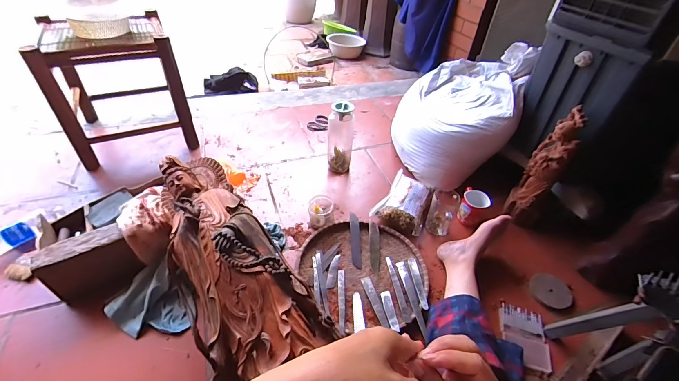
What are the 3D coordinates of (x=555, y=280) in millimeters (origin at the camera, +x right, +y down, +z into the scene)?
(574, 239, 851)

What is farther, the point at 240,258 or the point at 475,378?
the point at 240,258

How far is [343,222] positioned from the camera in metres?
0.944

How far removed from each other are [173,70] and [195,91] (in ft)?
3.298

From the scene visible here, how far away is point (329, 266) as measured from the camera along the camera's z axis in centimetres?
85.3

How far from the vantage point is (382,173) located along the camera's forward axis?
1172mm

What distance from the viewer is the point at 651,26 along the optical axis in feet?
2.200

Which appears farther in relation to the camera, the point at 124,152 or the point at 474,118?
the point at 124,152

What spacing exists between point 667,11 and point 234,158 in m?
1.220

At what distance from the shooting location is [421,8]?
1.721 meters

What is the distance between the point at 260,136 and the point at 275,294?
2.883 feet

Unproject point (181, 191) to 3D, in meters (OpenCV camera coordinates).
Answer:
(-0.351, 0.003, 0.709)

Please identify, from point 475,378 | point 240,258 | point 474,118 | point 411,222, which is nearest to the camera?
point 475,378

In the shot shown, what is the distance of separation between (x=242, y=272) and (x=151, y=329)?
12.77 inches

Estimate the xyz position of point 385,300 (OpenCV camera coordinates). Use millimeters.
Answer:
(112, 268, 782)

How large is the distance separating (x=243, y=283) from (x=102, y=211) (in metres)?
0.535

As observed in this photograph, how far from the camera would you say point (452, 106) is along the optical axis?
111.5 centimetres

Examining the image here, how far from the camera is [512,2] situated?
1.269m

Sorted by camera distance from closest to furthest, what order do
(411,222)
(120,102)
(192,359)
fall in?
(192,359), (411,222), (120,102)

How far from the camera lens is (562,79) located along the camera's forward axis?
87.0 cm

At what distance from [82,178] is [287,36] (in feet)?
6.264

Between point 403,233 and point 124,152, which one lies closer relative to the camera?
point 403,233

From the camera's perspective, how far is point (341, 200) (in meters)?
1.060
